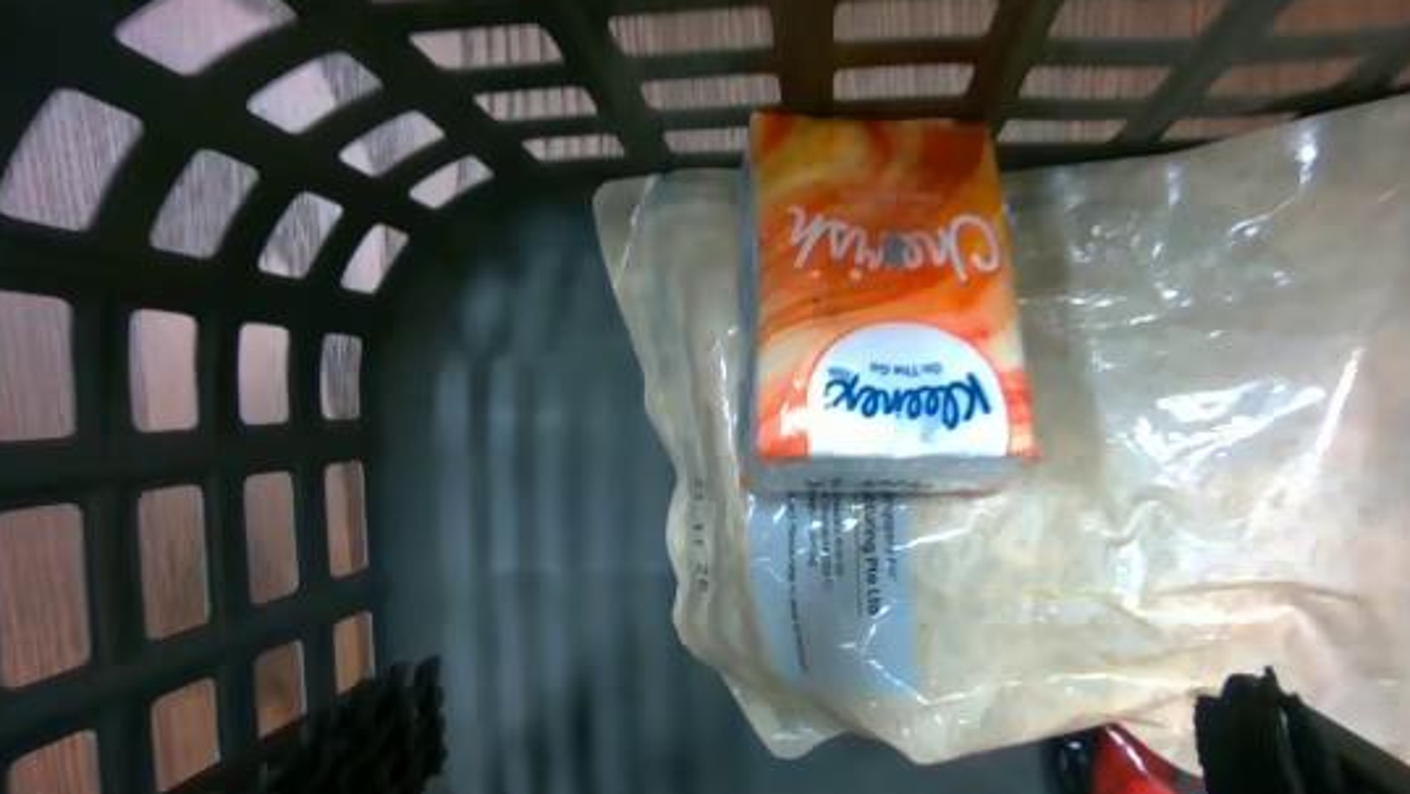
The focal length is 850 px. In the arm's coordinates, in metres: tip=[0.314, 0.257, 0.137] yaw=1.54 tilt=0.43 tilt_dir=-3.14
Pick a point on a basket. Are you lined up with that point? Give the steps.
Basket: pixel (326, 480)
Going straight down, the gripper lands at: (815, 584)
Gap right in the image ≈ -0.108 m
Gap up in the image ≈ 0.019 m
Image right, in the arm's axes = (cos(yaw), sin(yaw)) = (cos(1.54), sin(1.54)) = (0.031, 1.000)
Image up, in the arm's axes = (-sin(yaw), cos(yaw)) = (-1.000, 0.031)
Move = gap right × image right + gap up × image up = -0.108 × (0.031, 1.000) + 0.019 × (-1.000, 0.031) = (-0.022, -0.107) m
Target = tip + move = (0.314, 0.257) + (-0.022, -0.107) = (0.292, 0.150) m
Length of the move = √((-0.022)² + (-0.107)²) = 0.109 m
Lined up (within 0.02 m)? 0.109 ≥ 0.02, so no
